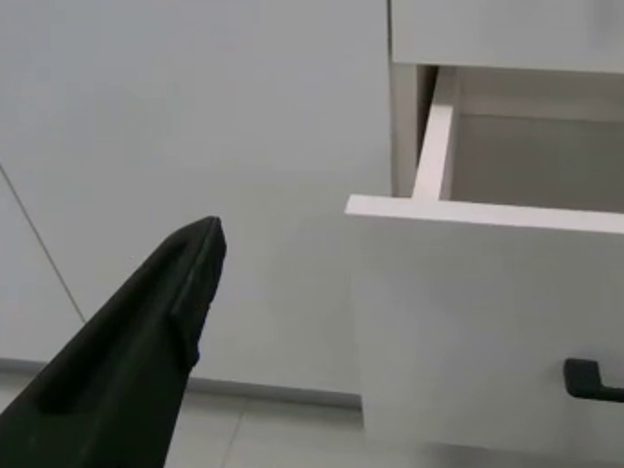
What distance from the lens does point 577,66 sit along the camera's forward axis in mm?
414

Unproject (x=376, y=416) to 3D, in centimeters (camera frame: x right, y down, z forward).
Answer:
(4.4, 12.6, 40.1)

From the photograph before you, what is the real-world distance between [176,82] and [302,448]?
19.13 inches

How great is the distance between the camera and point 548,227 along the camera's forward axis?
0.276 m

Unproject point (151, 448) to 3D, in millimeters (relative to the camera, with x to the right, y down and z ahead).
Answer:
(-24, 33, 94)

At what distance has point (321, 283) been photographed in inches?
23.72

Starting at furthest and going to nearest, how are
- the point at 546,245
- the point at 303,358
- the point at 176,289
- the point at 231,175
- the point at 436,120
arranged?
the point at 303,358, the point at 231,175, the point at 436,120, the point at 546,245, the point at 176,289

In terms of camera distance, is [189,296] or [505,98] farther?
[505,98]

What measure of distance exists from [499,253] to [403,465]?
0.523 metres

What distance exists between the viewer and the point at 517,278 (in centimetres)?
29.8

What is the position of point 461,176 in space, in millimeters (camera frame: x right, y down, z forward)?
(158, -60, 614)

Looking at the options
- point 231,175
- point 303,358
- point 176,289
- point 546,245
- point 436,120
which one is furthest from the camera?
point 303,358

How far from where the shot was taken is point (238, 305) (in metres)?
0.650

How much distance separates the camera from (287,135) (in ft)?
1.678

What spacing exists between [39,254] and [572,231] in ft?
1.886

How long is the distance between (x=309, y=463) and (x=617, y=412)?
48.5cm

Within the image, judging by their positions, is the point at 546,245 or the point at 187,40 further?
the point at 187,40

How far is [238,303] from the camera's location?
648 millimetres

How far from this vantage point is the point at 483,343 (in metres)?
0.335

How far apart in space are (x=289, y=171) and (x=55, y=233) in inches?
10.69

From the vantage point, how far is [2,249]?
0.685 m

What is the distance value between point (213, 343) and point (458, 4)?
1.509 ft
